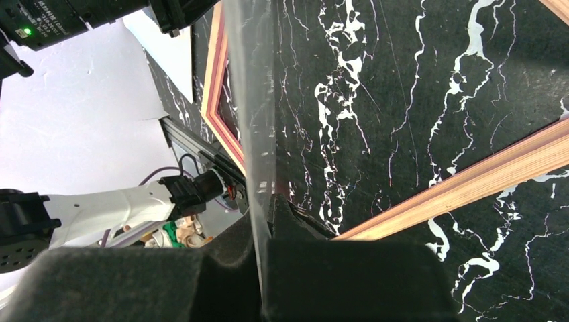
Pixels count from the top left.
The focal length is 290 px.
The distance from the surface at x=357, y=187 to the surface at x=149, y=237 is 30 in.
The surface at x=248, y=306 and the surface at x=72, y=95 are 32 in apart.
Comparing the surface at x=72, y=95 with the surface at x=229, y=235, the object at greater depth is the surface at x=72, y=95.
